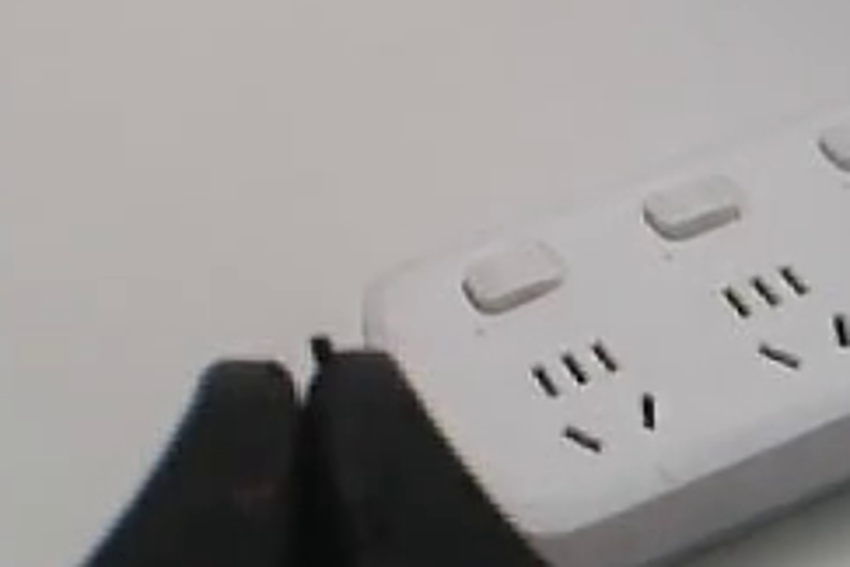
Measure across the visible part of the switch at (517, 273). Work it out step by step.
Physical size ≈ 2.0 cm
Endpoints: (467, 296), (557, 257)
Apparent size = sqrt((557 - 467)^2 + (296 - 257)^2) = 98 px
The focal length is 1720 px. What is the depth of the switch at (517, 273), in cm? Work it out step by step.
Distance from the camera = focal length * physical size / apparent size = 1720 * 2.0 / 98 = 35.1 cm
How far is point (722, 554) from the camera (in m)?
0.32
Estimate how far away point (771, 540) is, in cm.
32.5
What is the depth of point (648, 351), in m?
0.32
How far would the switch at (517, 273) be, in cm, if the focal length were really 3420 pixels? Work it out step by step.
Distance from the camera = focal length * physical size / apparent size = 3420 * 2.0 / 98 = 69.8 cm
